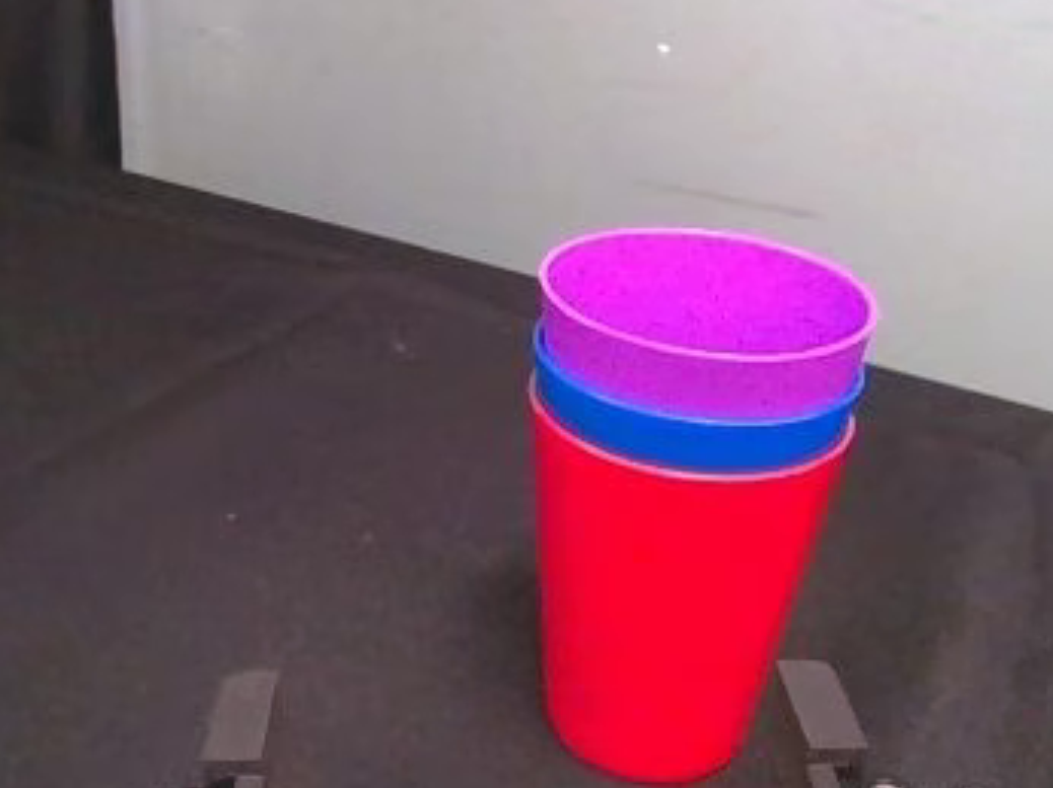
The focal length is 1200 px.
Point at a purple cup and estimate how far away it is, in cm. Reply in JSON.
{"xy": [692, 320], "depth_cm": 25.4}
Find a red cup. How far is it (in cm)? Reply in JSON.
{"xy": [671, 570], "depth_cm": 22.1}
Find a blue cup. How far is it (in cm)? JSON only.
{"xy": [692, 442], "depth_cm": 20.8}
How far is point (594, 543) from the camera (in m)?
0.226
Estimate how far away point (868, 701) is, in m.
0.280
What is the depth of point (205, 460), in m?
0.364
